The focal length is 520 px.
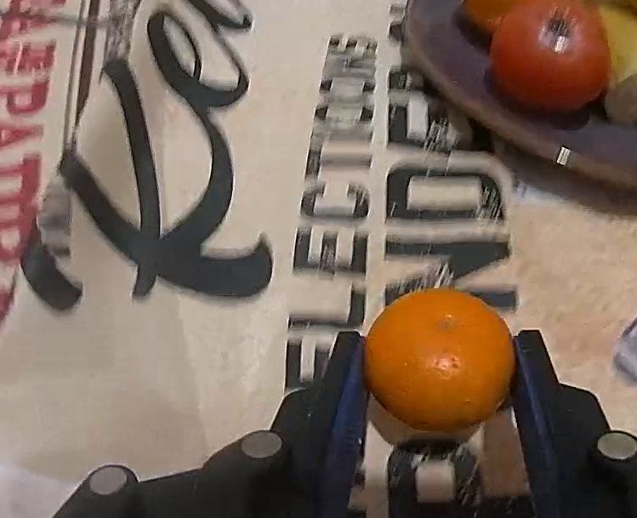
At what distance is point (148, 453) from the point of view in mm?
138

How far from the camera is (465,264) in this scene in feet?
0.533

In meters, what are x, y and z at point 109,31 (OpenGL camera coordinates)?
(-0.112, 0.109, -0.233)

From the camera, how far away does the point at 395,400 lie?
107 mm

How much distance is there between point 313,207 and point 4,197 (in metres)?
0.125

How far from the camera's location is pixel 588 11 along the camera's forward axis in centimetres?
16.3

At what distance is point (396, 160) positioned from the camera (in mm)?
185

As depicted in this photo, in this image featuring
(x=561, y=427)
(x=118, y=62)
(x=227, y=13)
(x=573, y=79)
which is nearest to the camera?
(x=561, y=427)

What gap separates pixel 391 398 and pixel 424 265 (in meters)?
0.064

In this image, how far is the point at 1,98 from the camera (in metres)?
0.199

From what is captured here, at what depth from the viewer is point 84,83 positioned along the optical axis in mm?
216

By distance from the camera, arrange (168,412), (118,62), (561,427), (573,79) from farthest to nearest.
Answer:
1. (118,62)
2. (573,79)
3. (168,412)
4. (561,427)

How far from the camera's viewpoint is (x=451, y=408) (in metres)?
0.102

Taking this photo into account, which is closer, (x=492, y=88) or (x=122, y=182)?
(x=122, y=182)

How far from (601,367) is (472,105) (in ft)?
0.332

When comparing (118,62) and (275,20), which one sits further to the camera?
(275,20)

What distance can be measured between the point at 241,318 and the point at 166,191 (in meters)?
0.057

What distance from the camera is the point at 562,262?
0.161m

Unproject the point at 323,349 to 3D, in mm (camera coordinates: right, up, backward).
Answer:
(1, -26, -151)

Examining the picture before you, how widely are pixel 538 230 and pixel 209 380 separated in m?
0.119

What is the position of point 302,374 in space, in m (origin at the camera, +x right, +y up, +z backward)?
(-0.005, -0.033, -0.148)

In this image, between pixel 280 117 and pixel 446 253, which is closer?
pixel 446 253

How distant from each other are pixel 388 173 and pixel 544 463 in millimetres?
126
